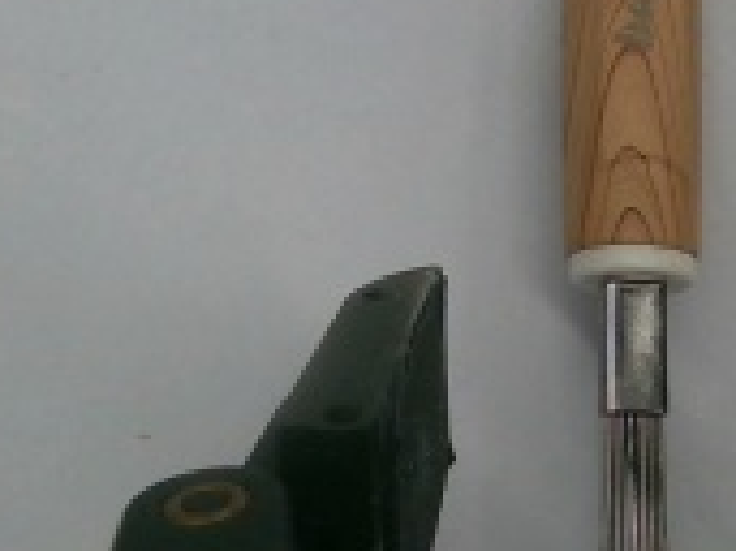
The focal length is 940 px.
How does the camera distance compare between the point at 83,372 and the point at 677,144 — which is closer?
the point at 677,144

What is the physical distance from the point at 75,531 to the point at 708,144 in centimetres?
12.4

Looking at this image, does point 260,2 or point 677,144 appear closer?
point 677,144

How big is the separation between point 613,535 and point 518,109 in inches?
2.92

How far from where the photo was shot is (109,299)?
0.17 meters

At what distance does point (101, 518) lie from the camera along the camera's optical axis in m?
0.16

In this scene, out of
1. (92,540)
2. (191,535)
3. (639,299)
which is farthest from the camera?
(92,540)

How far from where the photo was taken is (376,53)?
16.9 cm

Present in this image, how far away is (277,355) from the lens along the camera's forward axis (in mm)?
163

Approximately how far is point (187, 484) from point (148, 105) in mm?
111

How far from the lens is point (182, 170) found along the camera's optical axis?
6.75 inches

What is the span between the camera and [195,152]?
17.2 centimetres

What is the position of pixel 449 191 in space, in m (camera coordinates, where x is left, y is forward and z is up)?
(-0.015, 0.162, 0.014)

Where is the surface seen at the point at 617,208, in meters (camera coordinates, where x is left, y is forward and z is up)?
(-0.037, 0.135, 0.010)

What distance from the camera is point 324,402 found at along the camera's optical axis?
3.16 inches

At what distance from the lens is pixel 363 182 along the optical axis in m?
0.17

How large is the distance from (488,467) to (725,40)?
0.281ft

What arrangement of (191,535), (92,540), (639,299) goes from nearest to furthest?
1. (191,535)
2. (639,299)
3. (92,540)

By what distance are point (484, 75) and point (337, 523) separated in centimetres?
10.6

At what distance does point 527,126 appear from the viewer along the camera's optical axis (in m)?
0.16

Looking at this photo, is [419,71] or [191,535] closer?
[191,535]

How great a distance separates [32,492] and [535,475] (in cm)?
8.2

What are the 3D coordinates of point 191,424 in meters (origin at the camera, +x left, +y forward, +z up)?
(0.028, 0.163, -0.025)
